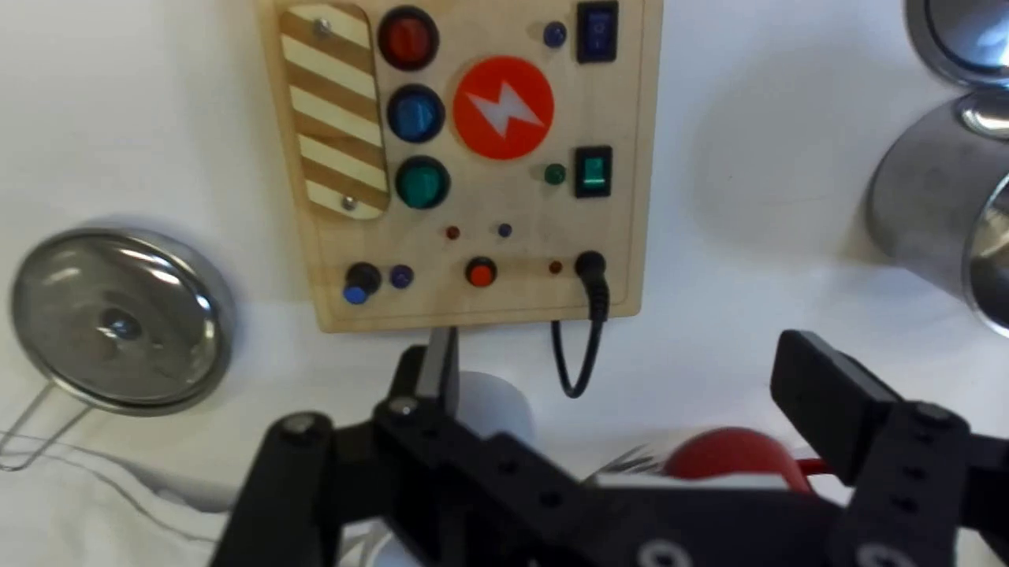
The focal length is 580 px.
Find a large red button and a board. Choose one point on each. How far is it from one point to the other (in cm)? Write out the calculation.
Large red button: at (408, 40), depth ≈ 21.0 cm
Board: at (504, 299), depth ≈ 26.1 cm
Difference in the image plane ≈ 10.2 cm
Depth difference = 26.1 − 21.0 = 5.1 cm
Straight-line distance = √(difference in the image plane² + depth difference²) = √(10.2² + 5.1²) = 11.4 cm
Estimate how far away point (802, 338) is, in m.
0.151
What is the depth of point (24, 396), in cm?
30.4
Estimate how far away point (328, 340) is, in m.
0.298
